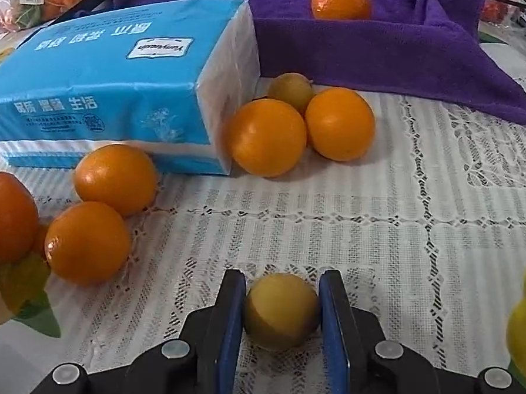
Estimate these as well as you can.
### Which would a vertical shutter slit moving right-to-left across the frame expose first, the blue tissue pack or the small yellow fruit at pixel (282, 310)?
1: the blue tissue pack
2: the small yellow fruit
2

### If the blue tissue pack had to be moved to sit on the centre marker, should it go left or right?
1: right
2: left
1

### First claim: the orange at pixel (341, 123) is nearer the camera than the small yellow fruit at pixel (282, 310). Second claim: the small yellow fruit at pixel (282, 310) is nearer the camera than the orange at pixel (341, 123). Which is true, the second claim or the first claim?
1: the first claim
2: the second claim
2

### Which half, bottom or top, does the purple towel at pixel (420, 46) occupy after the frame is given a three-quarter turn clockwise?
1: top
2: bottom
1

